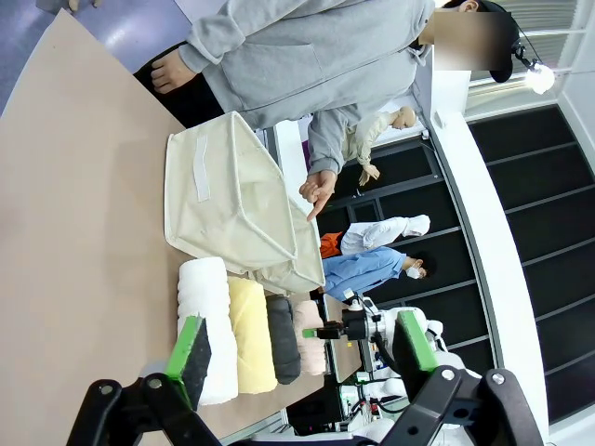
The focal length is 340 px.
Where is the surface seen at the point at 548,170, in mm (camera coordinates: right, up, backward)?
(3094, 709, -3284)

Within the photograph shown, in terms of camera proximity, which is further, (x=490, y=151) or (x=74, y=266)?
(x=490, y=151)

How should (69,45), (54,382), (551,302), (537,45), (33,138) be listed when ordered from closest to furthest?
(54,382) → (33,138) → (69,45) → (537,45) → (551,302)

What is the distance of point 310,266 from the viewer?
103.5 centimetres

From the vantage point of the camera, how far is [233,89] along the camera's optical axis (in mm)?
740

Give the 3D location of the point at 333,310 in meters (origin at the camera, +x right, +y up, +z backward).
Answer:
(0.247, -0.560, -2.233)

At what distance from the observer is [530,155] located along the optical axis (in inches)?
134.31

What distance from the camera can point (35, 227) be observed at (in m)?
0.272

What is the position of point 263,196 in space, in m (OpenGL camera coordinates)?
(-0.079, 0.075, -0.791)

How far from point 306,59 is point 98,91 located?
1.504 ft

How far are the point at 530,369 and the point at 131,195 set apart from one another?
4.018m

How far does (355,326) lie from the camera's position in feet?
2.899

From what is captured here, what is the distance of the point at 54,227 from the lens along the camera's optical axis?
29.7 centimetres

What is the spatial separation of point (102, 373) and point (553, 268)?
4.160 meters

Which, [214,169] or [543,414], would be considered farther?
[543,414]

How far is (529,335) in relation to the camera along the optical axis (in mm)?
2952

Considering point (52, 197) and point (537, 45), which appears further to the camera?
point (537, 45)

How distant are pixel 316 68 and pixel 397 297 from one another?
3.652 metres

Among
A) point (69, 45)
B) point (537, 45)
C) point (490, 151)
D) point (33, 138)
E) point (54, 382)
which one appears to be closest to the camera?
point (54, 382)

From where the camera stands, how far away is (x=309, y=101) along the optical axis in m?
0.788

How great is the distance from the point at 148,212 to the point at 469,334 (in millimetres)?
4005

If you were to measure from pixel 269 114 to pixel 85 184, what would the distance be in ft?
1.772

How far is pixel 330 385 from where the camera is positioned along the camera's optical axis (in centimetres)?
186.2
